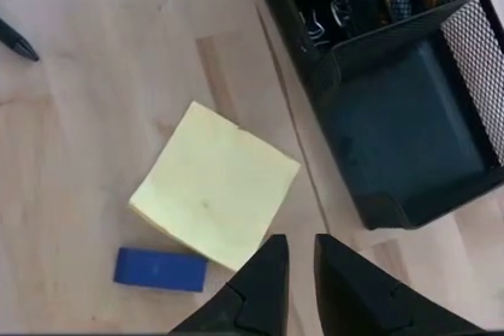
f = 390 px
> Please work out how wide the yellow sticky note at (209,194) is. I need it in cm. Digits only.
7.6
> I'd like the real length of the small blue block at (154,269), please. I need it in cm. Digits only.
4.9
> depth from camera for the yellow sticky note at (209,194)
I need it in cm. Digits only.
23.0
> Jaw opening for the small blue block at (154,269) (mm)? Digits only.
19
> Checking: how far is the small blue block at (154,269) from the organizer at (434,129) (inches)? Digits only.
7.8
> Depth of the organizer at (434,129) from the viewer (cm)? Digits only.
26.0
